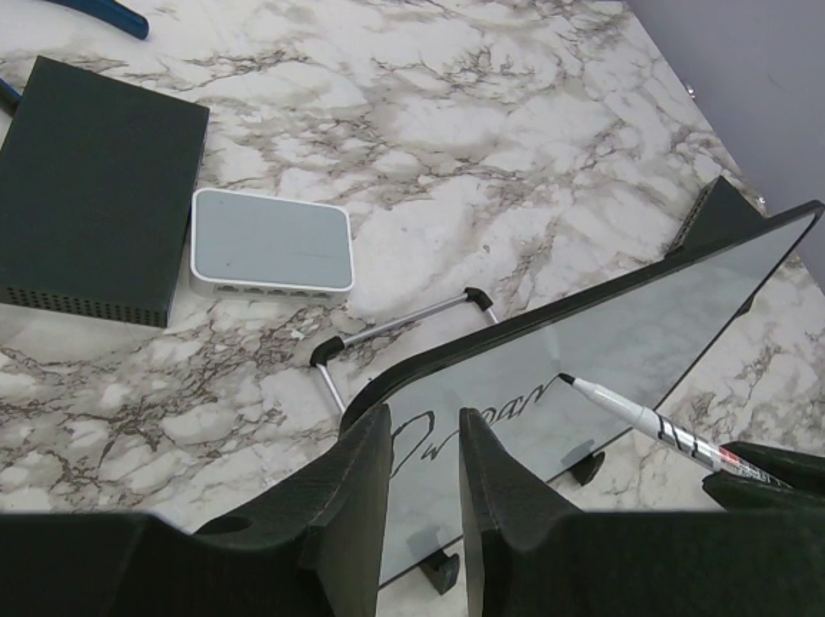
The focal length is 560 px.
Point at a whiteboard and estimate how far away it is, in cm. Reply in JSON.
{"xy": [652, 320], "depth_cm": 25.4}
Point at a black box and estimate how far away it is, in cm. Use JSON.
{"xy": [90, 189], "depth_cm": 32.2}
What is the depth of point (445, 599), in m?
0.35
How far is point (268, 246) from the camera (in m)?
0.36
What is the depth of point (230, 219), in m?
0.36
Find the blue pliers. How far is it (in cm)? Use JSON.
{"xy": [135, 22], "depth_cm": 39.6}
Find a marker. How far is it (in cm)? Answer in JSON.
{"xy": [646, 420], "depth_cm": 22.4}
